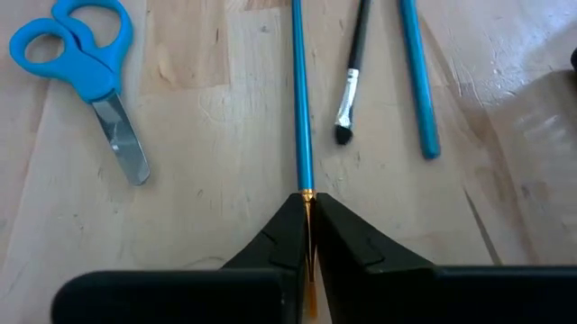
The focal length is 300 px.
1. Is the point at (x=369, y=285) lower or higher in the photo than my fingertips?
Lower
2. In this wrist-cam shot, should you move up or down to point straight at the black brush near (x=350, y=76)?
Up
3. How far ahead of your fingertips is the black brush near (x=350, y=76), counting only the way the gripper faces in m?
0.047 meters
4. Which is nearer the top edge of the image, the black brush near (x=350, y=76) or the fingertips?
The black brush near (x=350, y=76)
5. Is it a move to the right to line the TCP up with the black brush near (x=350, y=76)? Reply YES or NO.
YES
